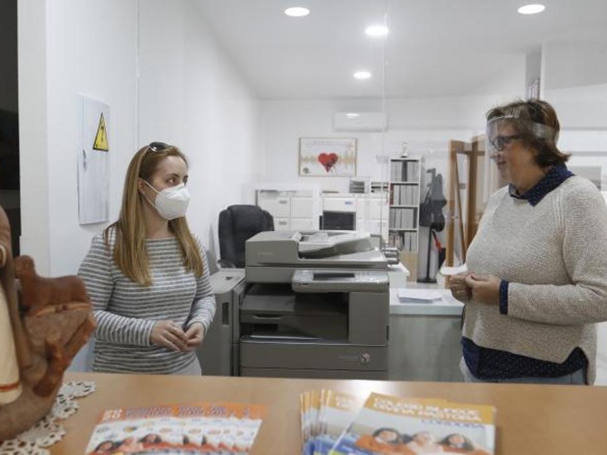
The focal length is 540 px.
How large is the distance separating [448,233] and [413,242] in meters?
0.21

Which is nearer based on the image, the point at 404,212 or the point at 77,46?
the point at 77,46

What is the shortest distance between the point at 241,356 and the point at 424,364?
86cm

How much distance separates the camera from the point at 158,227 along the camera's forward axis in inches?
60.6

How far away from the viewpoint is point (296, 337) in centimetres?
222

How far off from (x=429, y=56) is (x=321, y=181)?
1039mm

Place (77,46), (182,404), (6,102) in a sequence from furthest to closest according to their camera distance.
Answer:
1. (6,102)
2. (77,46)
3. (182,404)

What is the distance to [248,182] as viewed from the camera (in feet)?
12.1

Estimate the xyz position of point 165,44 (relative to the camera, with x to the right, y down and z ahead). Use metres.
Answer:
(-0.72, -0.97, 2.79)

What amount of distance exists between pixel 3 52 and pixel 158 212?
2.16 metres

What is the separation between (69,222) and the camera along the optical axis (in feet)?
5.96

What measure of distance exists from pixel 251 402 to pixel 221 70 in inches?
116

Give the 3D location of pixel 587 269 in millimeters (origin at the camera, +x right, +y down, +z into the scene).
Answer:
(714, 106, 1388)

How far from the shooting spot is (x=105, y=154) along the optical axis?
6.96ft

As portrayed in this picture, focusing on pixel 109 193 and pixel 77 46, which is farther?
pixel 109 193

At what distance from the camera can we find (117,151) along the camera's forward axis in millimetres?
2300

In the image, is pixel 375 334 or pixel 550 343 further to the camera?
pixel 375 334

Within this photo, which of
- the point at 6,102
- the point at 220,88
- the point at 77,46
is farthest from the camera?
the point at 220,88

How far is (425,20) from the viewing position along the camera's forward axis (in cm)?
321

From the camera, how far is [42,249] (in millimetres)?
1672

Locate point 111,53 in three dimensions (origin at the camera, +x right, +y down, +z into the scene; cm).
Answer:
(-80, -73, 221)

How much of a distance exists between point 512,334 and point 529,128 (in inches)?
22.5

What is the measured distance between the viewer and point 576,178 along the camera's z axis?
1474mm
